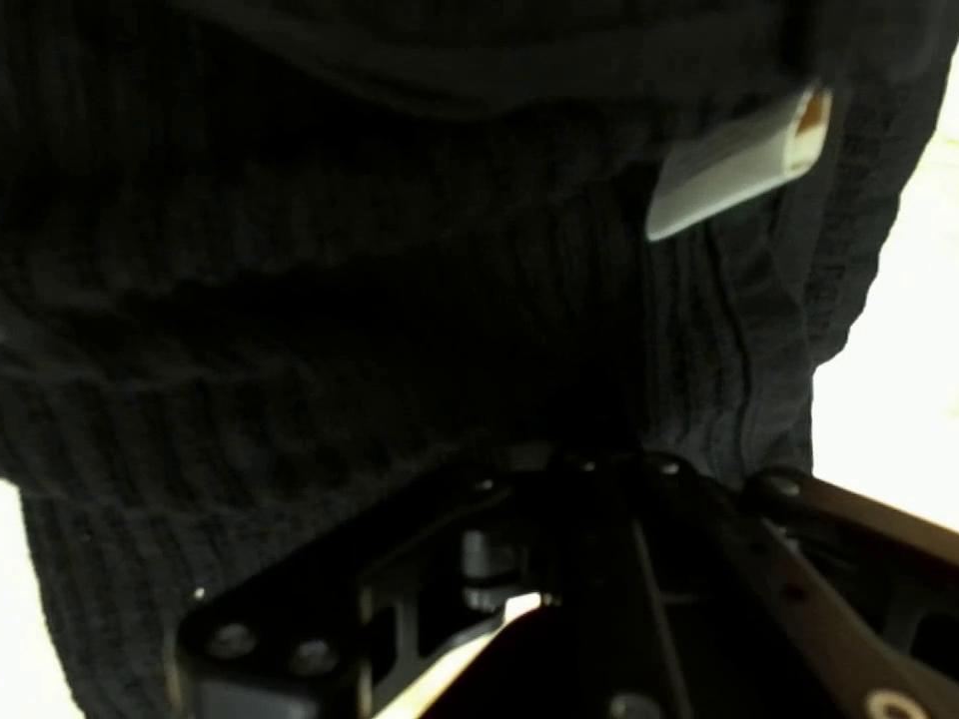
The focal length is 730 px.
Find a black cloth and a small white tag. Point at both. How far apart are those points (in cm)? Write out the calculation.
Black cloth: pixel (303, 238), depth ≈ 11.2 cm
Small white tag: pixel (759, 161), depth ≈ 12.8 cm
Offset across the image ≈ 7.8 cm
Depth offset = 12.8 - 11.2 = 1.6 cm
Distance = √(offset across the image² + depth offset²) = √(7.8² + 1.6²) = 8.0 cm
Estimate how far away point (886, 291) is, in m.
0.21
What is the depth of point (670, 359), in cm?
14.6
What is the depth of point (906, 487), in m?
0.25
